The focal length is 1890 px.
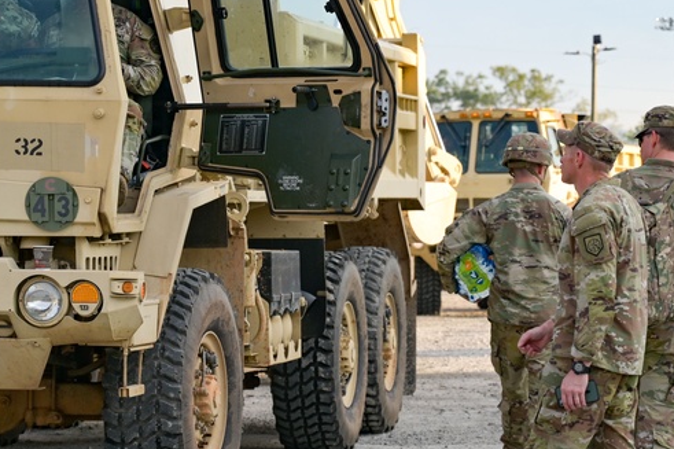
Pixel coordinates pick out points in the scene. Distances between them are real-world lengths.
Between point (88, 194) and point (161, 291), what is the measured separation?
2.17 ft

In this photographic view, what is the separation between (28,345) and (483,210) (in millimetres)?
2745

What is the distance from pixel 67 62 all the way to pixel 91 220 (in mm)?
723

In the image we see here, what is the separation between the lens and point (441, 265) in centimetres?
968

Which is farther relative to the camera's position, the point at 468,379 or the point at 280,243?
the point at 468,379

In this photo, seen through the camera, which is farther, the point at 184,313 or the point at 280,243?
the point at 280,243

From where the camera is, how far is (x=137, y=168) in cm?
913

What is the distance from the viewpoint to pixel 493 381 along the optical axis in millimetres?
16403

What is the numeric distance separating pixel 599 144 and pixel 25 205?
2484mm

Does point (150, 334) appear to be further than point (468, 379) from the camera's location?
No

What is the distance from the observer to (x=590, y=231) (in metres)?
7.08

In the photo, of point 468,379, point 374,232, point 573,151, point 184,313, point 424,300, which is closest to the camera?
point 573,151

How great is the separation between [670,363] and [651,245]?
0.52 m

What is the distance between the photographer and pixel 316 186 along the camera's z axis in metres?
10.6

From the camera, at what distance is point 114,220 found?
8.26 m

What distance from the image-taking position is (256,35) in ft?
35.8

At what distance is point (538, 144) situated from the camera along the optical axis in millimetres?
9707

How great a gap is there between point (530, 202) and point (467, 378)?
7126 millimetres

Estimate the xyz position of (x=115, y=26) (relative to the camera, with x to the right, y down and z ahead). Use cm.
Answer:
(-106, -94, 898)

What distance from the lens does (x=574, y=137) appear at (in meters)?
7.38

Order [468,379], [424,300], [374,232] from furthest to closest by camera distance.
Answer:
[424,300] > [468,379] > [374,232]

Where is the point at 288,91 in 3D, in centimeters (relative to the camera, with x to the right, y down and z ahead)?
(-27, -76, 1078)

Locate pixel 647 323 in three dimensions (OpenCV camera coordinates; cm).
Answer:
(123, 39, 759)
